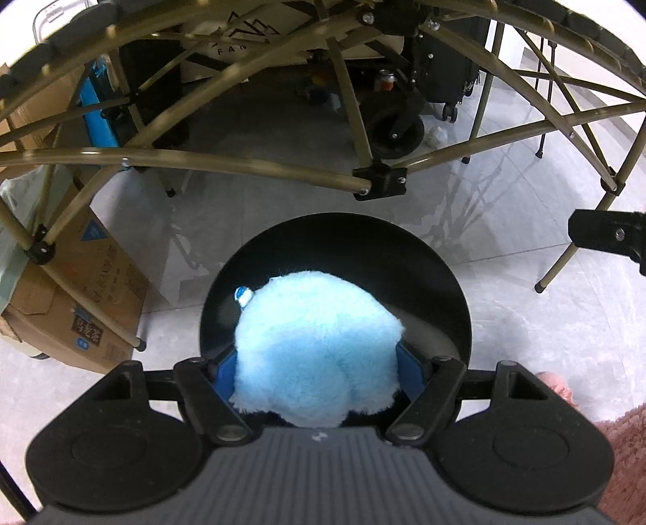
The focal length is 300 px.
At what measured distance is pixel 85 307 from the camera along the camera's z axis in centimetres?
34.1

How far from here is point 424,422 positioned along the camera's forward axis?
0.207 feet

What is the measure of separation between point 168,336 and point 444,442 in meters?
0.56

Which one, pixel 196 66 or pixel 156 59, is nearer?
pixel 156 59

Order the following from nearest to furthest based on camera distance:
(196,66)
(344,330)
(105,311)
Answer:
(344,330) < (105,311) < (196,66)

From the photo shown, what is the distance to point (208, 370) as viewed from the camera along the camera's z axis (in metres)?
0.10

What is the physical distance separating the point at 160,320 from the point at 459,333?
52.8 cm

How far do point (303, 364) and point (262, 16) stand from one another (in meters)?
0.70

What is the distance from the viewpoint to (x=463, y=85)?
0.76m

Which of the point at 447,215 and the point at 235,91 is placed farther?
the point at 235,91

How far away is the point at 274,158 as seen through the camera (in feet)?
2.55

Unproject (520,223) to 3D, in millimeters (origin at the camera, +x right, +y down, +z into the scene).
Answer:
(500, -120, 633)

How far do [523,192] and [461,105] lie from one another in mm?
503

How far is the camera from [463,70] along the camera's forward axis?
27.44 inches

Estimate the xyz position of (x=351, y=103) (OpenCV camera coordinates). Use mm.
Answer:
(31, -173, 279)

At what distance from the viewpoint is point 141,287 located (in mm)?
541

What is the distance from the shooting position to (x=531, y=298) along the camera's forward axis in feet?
1.71
